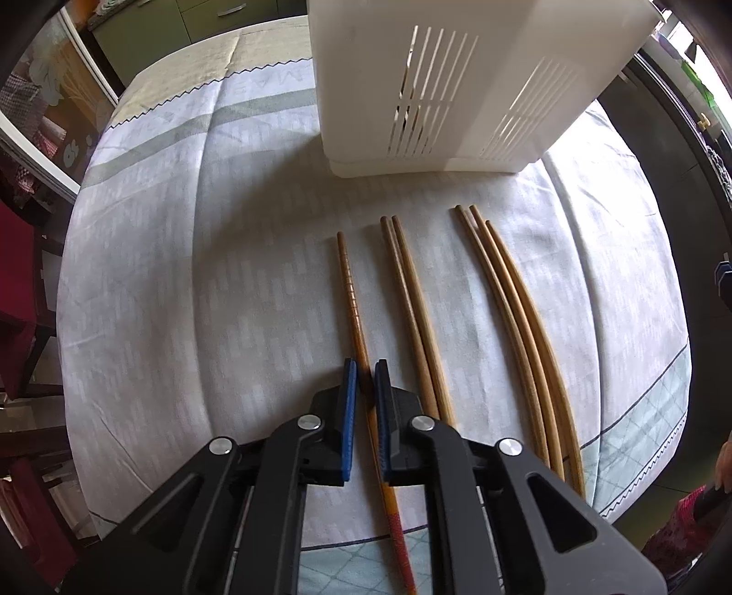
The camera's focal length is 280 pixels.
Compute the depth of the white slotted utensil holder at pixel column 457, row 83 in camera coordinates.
Somewhere near 0.081 m.
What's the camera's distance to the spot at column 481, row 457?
About 0.070 m.
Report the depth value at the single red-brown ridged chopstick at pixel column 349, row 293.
I'd estimate 0.133 m.
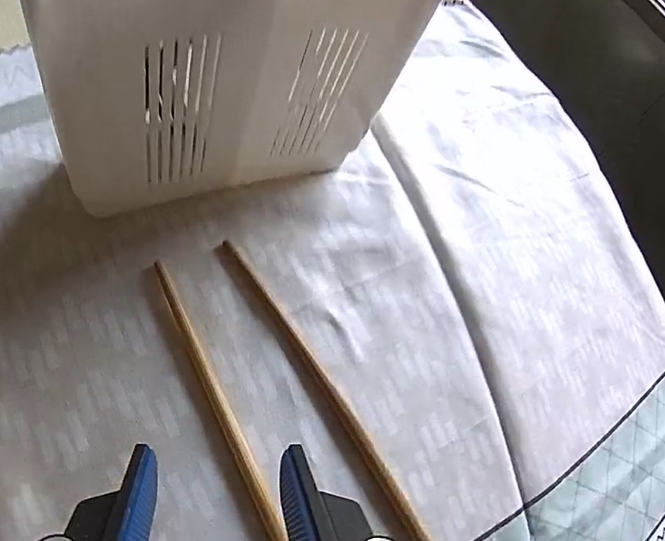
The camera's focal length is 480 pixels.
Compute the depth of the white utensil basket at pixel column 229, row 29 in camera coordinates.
Somewhere near 0.127 m.
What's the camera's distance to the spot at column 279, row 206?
About 0.222 m.
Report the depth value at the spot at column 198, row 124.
I'd estimate 0.164 m.
